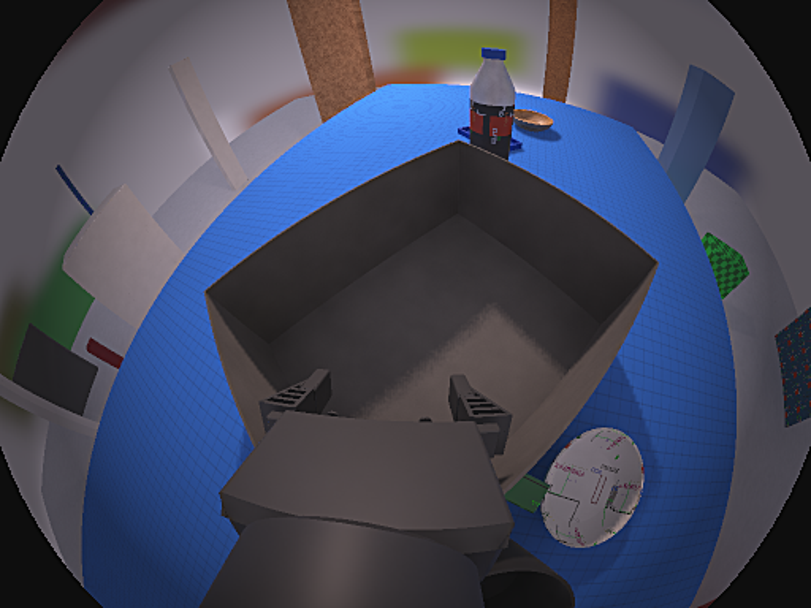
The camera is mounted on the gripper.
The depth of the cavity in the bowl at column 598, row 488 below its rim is 2.3cm.
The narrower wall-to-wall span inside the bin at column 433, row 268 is 20.4cm.
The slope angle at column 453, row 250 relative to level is 0 deg.
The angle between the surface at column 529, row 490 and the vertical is 90 deg.
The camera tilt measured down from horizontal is 58 deg.
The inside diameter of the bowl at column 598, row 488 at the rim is 8.8cm.
